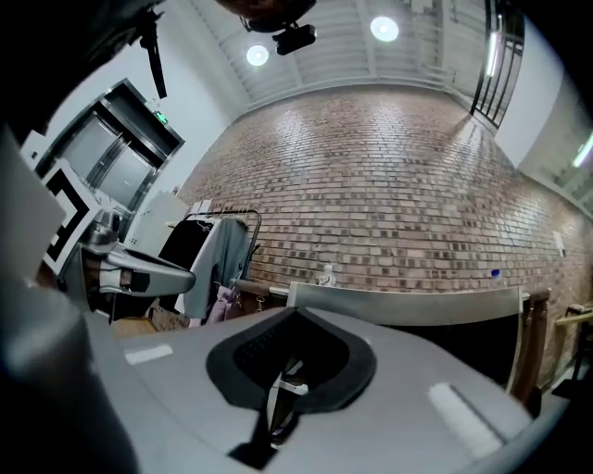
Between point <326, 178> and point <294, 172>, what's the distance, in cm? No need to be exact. 35 cm.
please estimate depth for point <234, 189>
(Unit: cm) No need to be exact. 151 cm.
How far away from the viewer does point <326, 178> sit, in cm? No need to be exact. 115 cm.
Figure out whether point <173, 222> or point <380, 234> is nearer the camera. Point <380, 234>.
